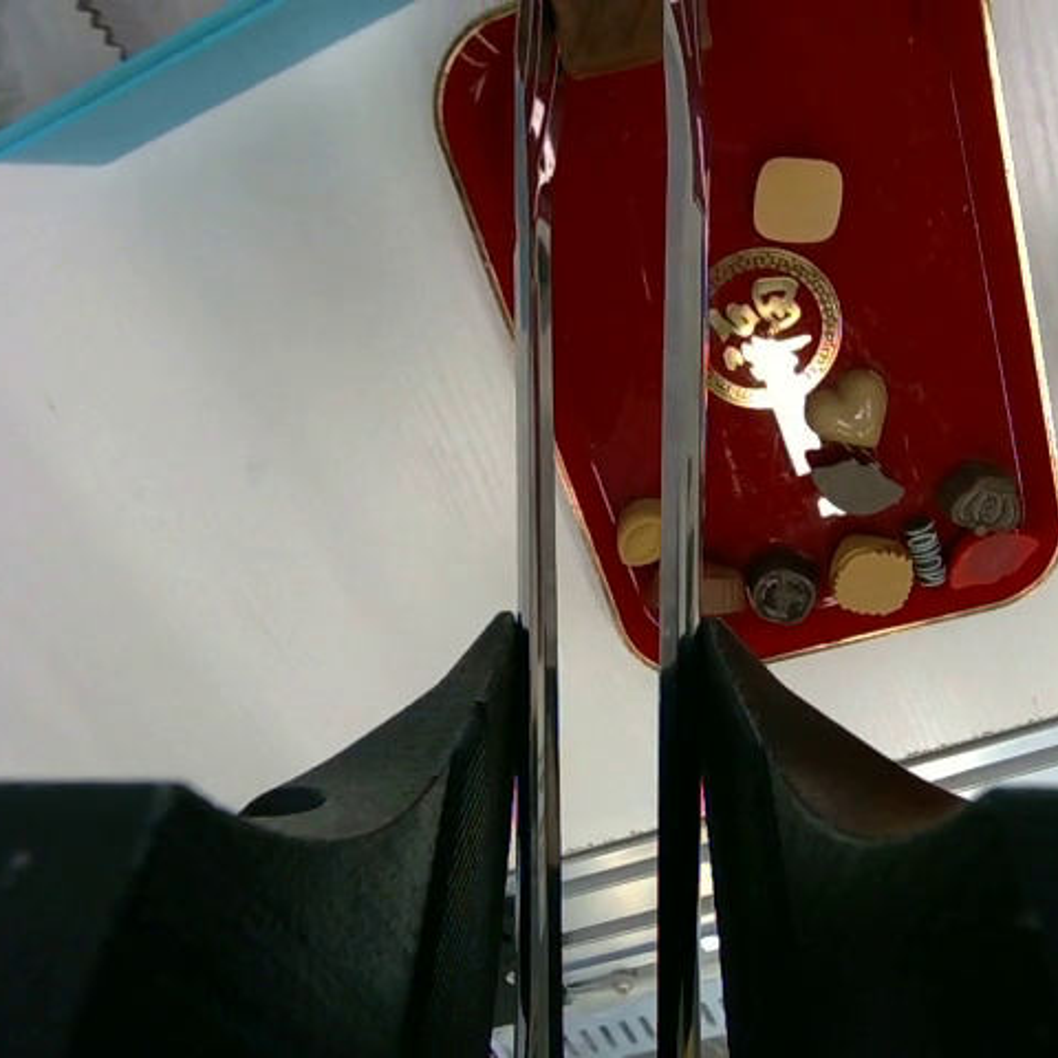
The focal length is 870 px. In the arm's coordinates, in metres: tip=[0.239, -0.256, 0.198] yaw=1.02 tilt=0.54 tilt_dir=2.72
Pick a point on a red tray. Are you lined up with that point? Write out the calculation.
Red tray: pixel (878, 87)
Spot straight below the gripper: (651, 419)
Gap right in the picture ≈ 0.072 m
Gap up in the picture ≈ 0.111 m
Picture right, in the arm's axes = (cos(yaw), sin(yaw)) = (cos(1.02), sin(1.02)) = (0.523, 0.852)
Picture up, in the arm's axes = (-sin(yaw), cos(yaw)) = (-0.852, 0.523)
Move = gap right × picture right + gap up × picture up = 0.072 × (0.523, 0.852) + 0.111 × (-0.852, 0.523) = (-0.057, 0.119) m
New position = tip + move = (0.239, -0.256) + (-0.057, 0.119) = (0.182, -0.137) m
Length of the move = √((-0.057)² + 0.119²) = 0.132 m
Lined up (within 0.02 m)? 0.132 ≥ 0.02, so no
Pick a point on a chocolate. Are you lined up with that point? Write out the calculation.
Chocolate: pixel (781, 578)
Spot straight below the gripper: (651, 419)
Gap right in the picture ≈ 0.049 m
Gap up in the picture ≈ -0.058 m
Picture right, in the arm's axes = (cos(yaw), sin(yaw)) = (cos(1.02), sin(1.02)) = (0.523, 0.852)
Picture up, in the arm's axes = (-sin(yaw), cos(yaw)) = (-0.852, 0.523)
Move = gap right × picture right + gap up × picture up = 0.049 × (0.523, 0.852) + (-0.058) × (-0.852, 0.523) = (0.075, 0.011) m
New position = tip + move = (0.239, -0.256) + (0.075, 0.011) = (0.314, -0.245) m
Length of the move = √(0.075² + 0.011²) = 0.076 m
Lined up (within 0.02 m)? 0.076 ≥ 0.02, so no
